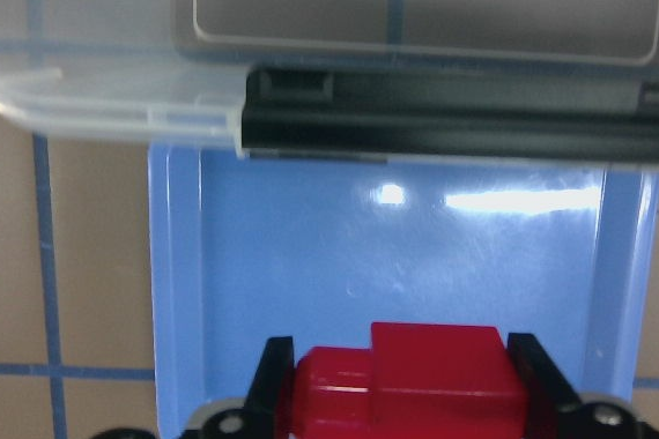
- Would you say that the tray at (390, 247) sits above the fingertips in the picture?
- yes
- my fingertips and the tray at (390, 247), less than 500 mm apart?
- yes
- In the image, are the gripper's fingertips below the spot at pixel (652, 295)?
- yes
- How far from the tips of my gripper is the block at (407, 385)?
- approximately 2.8 cm
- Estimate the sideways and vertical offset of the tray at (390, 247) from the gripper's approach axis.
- 1.0 cm right / 2.2 cm down
